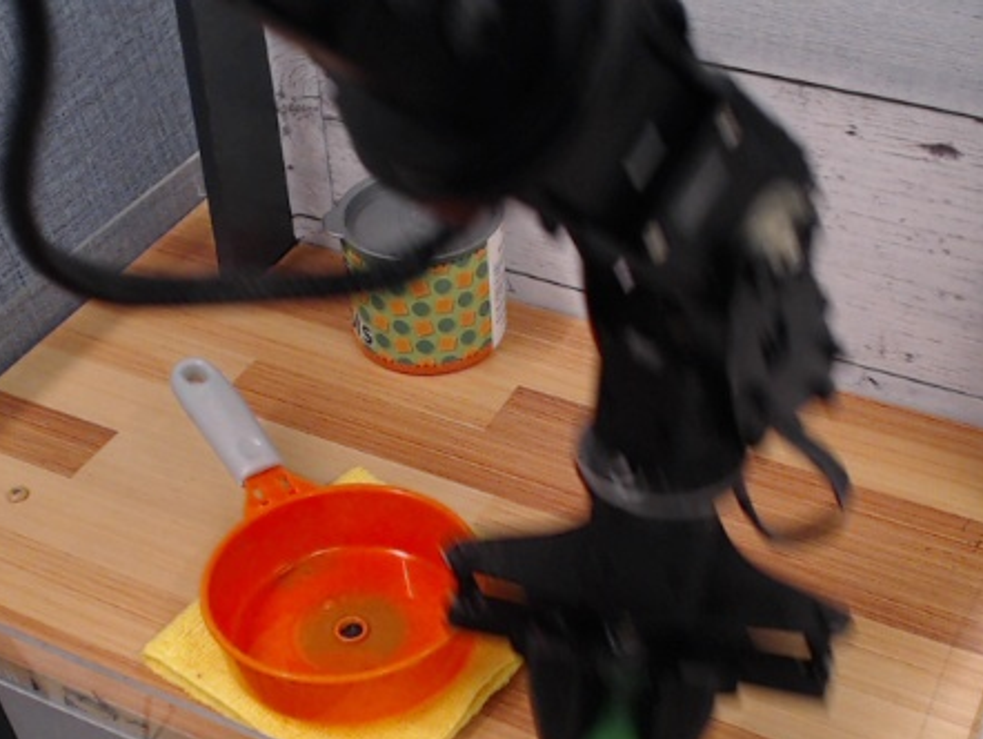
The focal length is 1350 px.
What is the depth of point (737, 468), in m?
0.31
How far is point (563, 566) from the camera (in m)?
0.35
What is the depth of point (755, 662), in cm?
34.9
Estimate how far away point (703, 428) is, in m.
0.29
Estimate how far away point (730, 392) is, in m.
0.28
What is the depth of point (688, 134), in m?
0.23
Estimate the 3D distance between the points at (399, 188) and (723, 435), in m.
0.12
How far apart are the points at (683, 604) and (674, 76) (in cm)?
14.6
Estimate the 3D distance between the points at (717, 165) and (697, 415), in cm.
6.9
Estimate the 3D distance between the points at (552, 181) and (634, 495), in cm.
12.1
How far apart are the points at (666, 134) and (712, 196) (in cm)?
1.5
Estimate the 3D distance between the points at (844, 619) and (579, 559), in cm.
6.8
